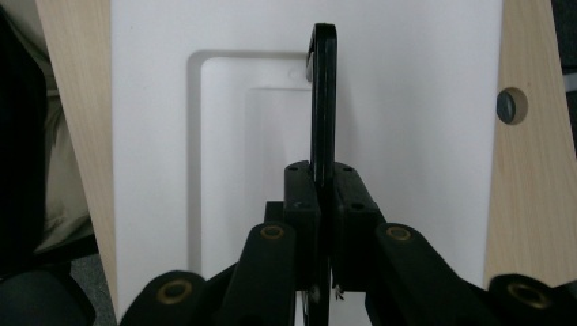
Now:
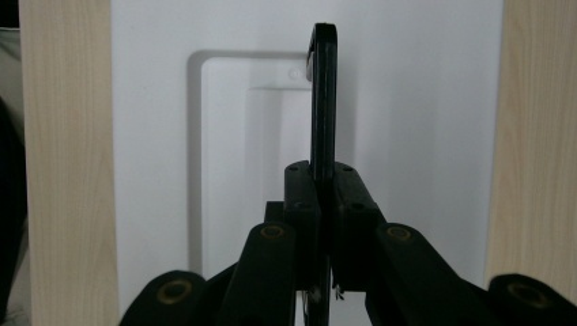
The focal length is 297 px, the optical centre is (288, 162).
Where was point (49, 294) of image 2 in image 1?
[89, 140]
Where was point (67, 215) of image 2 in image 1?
[89, 61]
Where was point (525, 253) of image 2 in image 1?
[504, 34]
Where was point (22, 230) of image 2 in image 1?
[44, 125]
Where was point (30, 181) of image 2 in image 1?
[47, 34]
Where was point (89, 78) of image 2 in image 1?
out of view
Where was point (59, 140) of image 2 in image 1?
out of view
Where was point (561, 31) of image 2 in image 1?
out of view
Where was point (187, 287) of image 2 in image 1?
on the gripper
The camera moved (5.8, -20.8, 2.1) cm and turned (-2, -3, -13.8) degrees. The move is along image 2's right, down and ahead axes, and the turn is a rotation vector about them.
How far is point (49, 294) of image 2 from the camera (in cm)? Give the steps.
Same point in image 1: (89, 140)
Lens distortion: small
With the camera's turn undone = (89, 140) rotated by (2, 3, 13.8) degrees = (121, 87)
Disparity in y = 87 − 294 = -207 px
Pixels from centre = 87 − 162 = -75 px
Depth = (focal length × move down − pixels from centre × move ahead) ÷ disparity = (297 × (-20.8) − (-75) × 2.1) ÷ (-207) = (-6177.6 − (-157.5)) ÷ (-207) = -6020.1 ÷ (-207) = 29.1 cm
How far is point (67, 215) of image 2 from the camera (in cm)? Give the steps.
Same point in image 1: (89, 61)
Lens distortion: small
With the camera's turn undone = (89, 61) rotated by (2, 3, 13.8) degrees = (138, 10)
Disparity in y = 10 − 215 = -205 px
Pixels from centre = 10 − 162 = -152 px
Depth = (focal length × move down − pixels from centre × move ahead) ÷ disparity = (297 × (-20.8) − (-152) × 2.1) ÷ (-205) = (-6177.6 − (-319.2)) ÷ (-205) = -5858.4 ÷ (-205) = 28.6 cm
